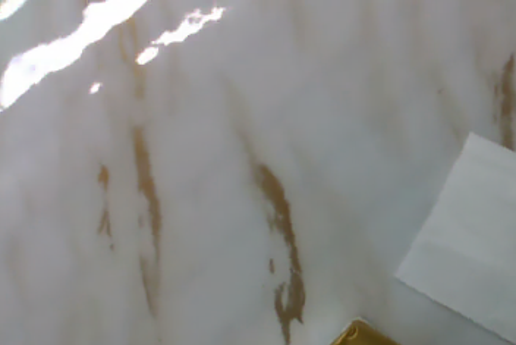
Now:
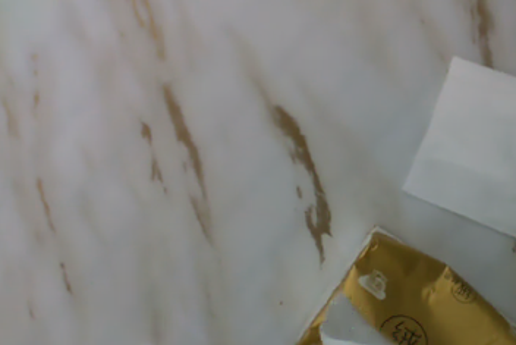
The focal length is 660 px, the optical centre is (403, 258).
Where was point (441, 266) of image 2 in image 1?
out of view
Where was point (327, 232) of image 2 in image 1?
[298, 318]
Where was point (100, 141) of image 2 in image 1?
[47, 181]
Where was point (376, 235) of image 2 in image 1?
[356, 323]
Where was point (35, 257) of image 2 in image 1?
out of view
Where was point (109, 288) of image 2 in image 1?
out of view
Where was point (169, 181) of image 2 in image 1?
[119, 235]
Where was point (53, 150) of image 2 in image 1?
out of view
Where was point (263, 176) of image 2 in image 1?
[231, 242]
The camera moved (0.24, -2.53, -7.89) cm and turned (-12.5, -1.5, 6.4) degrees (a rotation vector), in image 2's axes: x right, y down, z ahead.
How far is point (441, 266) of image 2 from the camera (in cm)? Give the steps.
Match in image 1: out of view, so can't triangulate
Estimated depth ≈ 42.7 cm
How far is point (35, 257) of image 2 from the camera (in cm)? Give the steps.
Match in image 1: out of view, so can't triangulate
Estimated depth ≈ 46.3 cm
